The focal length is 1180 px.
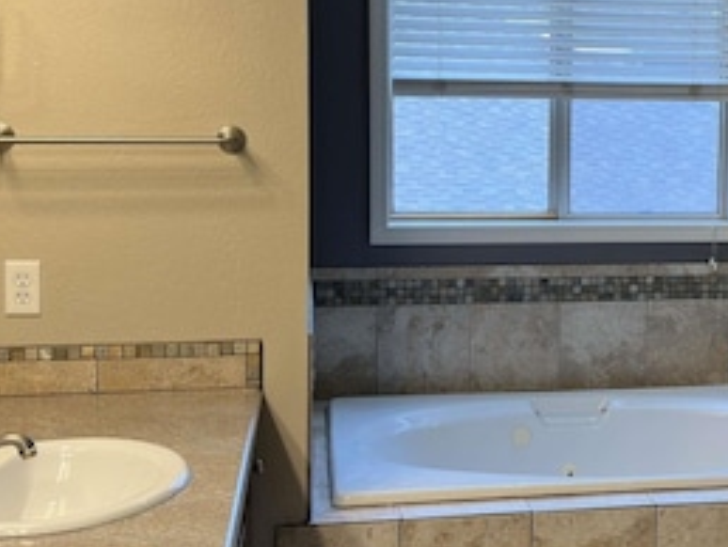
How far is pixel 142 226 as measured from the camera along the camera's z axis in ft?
8.59

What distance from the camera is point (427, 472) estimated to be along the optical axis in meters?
2.97

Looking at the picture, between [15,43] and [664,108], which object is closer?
[15,43]

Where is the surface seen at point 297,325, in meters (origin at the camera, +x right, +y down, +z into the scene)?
(-0.14, 0.11, 2.65)

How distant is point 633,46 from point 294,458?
1.83 metres

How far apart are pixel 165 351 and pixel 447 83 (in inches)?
57.5

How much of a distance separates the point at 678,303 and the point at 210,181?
178 cm

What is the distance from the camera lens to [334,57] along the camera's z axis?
3643mm

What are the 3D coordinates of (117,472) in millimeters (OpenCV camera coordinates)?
(-416, 343, 2164)

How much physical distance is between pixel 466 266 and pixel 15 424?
1660 millimetres

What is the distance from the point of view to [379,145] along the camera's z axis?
3.67 m

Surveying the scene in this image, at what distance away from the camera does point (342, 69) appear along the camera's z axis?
3651mm

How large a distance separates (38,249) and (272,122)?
0.55m

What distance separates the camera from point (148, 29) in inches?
101

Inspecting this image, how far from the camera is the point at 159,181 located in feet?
8.56

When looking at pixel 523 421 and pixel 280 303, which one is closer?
pixel 280 303

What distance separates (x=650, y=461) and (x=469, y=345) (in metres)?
0.67

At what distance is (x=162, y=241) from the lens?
262cm

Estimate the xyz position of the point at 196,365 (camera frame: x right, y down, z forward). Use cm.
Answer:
(-35, 20, 266)

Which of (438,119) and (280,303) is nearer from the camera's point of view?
(280,303)

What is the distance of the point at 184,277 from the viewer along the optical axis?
263cm
